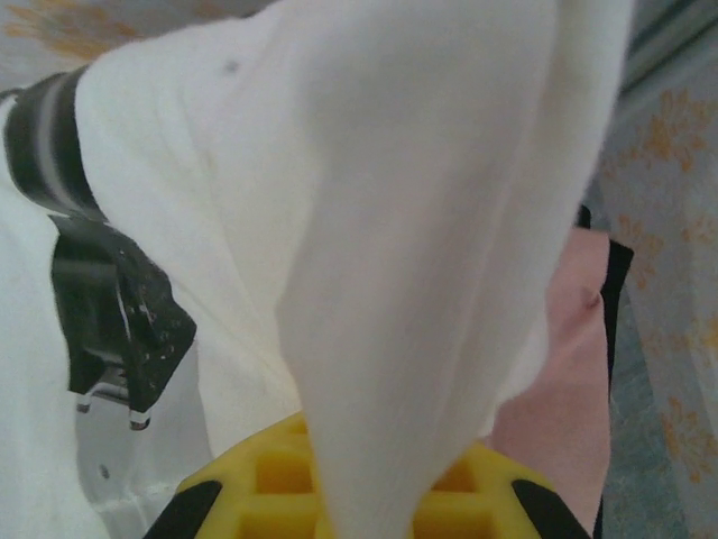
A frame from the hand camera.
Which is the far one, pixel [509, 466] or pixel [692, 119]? Pixel [692, 119].
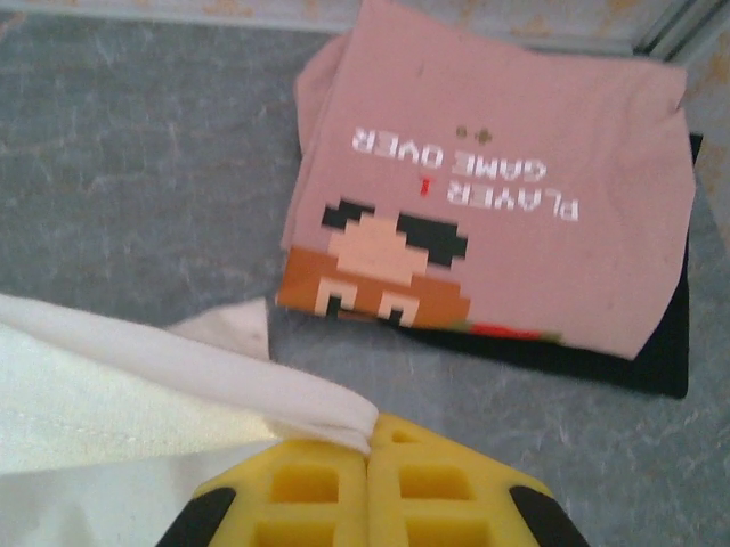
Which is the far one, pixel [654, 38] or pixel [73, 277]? Pixel [654, 38].
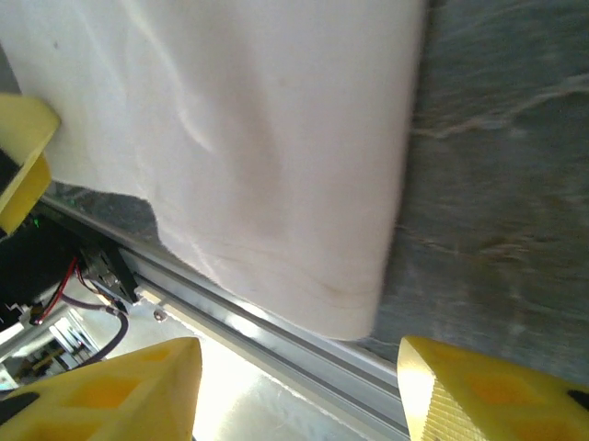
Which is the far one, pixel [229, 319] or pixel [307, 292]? Pixel [229, 319].
